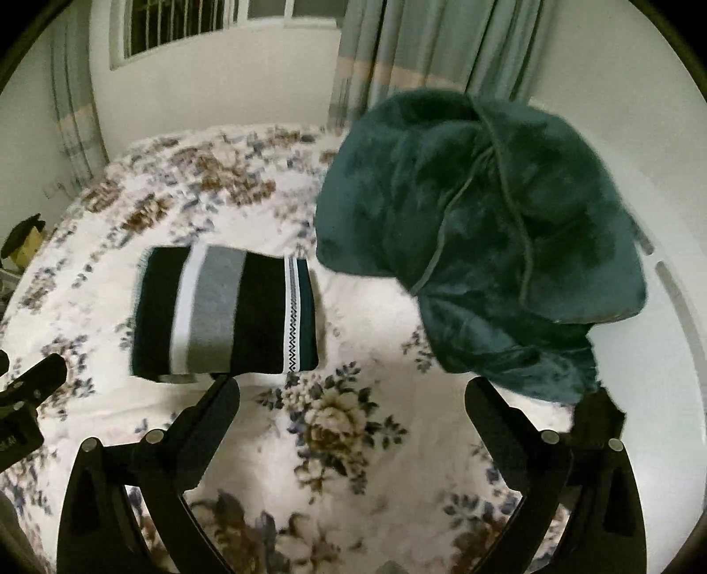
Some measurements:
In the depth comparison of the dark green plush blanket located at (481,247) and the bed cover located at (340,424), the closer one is the bed cover.
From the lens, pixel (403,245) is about 19.6 in away.
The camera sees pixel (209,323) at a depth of 11.6 in.
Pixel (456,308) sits 18.6 in from the camera.
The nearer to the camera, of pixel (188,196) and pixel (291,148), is pixel (188,196).
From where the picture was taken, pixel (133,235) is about 19.2 in away.
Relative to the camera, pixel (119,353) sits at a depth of 13.6 in.
